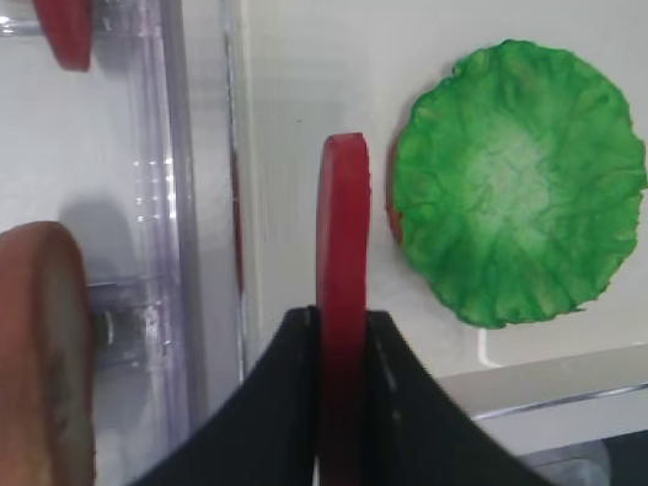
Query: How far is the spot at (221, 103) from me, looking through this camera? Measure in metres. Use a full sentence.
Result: From the lens, the spot at (221, 103) is about 0.239 metres away.
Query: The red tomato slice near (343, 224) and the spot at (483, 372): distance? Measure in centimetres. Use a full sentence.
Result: The Euclidean distance from the red tomato slice near (343, 224) to the spot at (483, 372) measures 20.7 centimetres.
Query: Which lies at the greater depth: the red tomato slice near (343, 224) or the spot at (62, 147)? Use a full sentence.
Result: Of the red tomato slice near (343, 224) and the spot at (62, 147), the one sitting further away is the spot at (62, 147).
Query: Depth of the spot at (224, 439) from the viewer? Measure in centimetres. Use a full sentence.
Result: The depth of the spot at (224, 439) is 7.6 centimetres.
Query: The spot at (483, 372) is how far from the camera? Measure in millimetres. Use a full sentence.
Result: In camera coordinates, the spot at (483, 372) has a depth of 291 millimetres.
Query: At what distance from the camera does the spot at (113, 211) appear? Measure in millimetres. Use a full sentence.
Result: Measured from the camera, the spot at (113, 211) is 238 millimetres away.
